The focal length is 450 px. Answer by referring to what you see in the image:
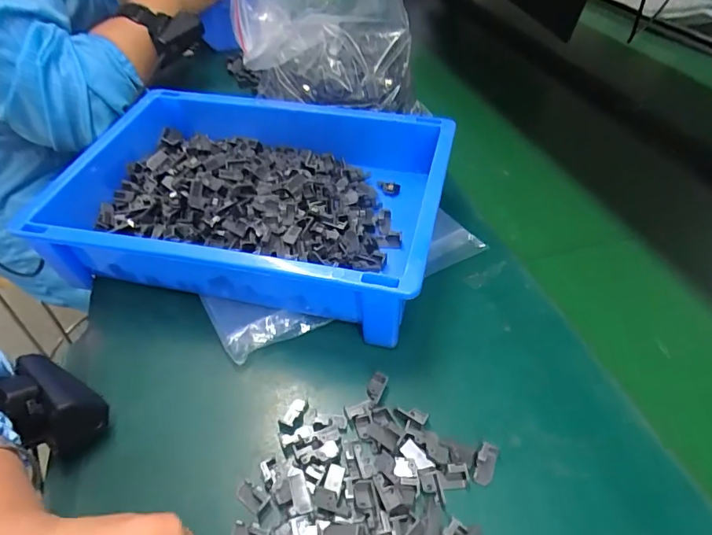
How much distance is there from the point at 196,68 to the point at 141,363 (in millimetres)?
538

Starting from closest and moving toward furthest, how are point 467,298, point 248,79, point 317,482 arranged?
point 317,482
point 467,298
point 248,79

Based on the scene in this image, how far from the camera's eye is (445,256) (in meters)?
0.38

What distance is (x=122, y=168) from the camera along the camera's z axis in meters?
0.43

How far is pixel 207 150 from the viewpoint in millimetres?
423

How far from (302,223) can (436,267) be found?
116mm

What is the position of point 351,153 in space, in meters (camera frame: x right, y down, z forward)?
(-0.004, -0.110, 0.441)

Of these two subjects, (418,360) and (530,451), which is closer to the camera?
(530,451)

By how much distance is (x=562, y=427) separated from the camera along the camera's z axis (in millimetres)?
279

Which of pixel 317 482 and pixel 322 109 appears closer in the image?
pixel 317 482

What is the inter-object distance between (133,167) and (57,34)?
0.681 ft

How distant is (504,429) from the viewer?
282 millimetres

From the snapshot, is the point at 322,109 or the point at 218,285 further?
the point at 322,109

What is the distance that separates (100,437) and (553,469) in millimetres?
275

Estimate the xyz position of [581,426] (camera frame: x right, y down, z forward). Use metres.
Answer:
(0.138, 0.097, 0.278)

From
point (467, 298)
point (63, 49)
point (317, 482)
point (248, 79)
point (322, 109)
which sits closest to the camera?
point (317, 482)

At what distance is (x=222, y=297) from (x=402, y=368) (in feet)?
0.48

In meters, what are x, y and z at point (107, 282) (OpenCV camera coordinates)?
(-0.204, 0.012, 0.373)

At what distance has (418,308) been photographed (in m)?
0.35

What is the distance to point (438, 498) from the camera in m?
0.26

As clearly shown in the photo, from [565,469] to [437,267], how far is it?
17.1cm

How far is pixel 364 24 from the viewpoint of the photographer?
392 millimetres

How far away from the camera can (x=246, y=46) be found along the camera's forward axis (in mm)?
431
